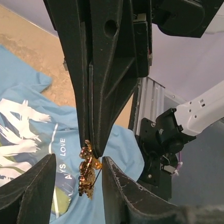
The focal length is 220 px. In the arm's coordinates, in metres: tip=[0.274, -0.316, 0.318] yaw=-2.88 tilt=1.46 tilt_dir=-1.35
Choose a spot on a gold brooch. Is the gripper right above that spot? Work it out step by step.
Gold brooch: at (88, 172)
Where the gripper would land: (78, 159)
Offset right in the image ≈ 0.003 m
Offset up in the image ≈ -0.012 m
Image right, in the arm's axes = (cos(yaw), sin(yaw)) = (cos(-2.88), sin(-2.88)) = (-0.966, -0.259)
Image up, in the arm's axes = (-sin(yaw), cos(yaw)) = (0.259, -0.966)
Move = offset right · image right + offset up · image up = 0.003 · (-0.966, -0.259) + (-0.012) · (0.259, -0.966) = (-0.006, 0.011) m
Target = tip + move = (0.274, -0.316) + (-0.006, 0.011) = (0.268, -0.305) m
Length of the move = √((-0.006)² + 0.011²) = 0.013 m
Lined up (within 0.02 m)? 0.013 < 0.02, so yes
